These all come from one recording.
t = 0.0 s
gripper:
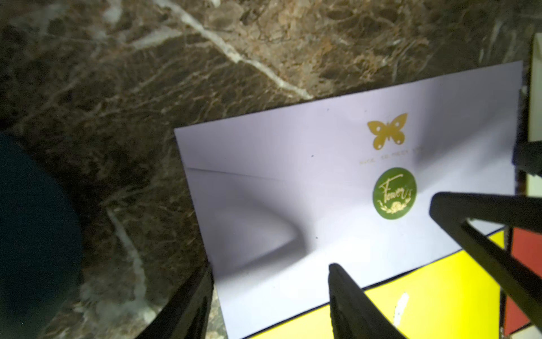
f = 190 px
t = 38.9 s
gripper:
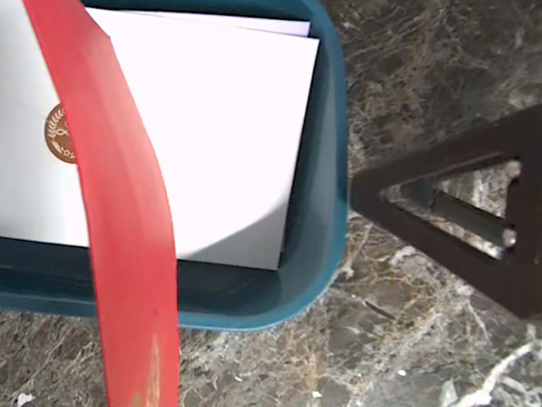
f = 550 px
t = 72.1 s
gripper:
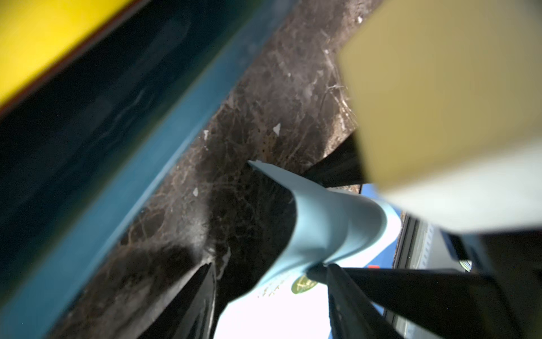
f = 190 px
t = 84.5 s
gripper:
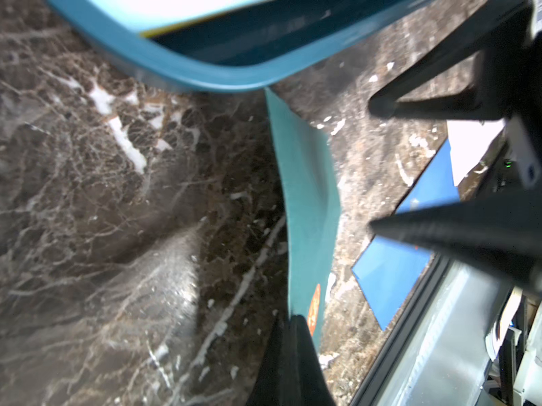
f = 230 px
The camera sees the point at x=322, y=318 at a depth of 20cm.
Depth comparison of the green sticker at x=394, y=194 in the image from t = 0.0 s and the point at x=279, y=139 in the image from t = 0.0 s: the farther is the green sticker at x=394, y=194 in the image from t = 0.0 s.
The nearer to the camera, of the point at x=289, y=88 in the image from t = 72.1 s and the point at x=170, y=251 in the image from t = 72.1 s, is the point at x=170, y=251 in the image from t = 72.1 s.
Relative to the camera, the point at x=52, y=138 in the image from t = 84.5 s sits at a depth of 10cm.
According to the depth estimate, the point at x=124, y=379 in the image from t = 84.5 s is 13cm from the camera.
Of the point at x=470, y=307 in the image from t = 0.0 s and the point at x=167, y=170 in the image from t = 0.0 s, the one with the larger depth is the point at x=470, y=307 in the image from t = 0.0 s.
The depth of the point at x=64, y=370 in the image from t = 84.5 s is 12cm.
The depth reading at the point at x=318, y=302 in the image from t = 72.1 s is 16cm.
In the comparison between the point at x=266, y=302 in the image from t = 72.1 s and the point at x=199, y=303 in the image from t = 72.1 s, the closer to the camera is the point at x=199, y=303 in the image from t = 72.1 s.
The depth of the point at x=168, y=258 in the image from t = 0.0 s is 9cm.
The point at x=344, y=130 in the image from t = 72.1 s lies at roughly 18cm from the camera.
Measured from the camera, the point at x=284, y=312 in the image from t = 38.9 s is 25cm away.
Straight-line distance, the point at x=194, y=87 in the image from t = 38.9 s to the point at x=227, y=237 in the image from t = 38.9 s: 7cm.
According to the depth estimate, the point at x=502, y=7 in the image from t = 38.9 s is 39cm from the camera.
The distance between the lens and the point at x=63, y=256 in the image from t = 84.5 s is 11cm.
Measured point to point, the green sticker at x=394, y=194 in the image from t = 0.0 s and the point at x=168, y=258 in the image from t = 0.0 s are 13cm apart.
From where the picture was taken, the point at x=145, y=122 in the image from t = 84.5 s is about 12cm away.
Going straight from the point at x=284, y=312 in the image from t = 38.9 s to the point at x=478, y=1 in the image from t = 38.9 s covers 24cm.
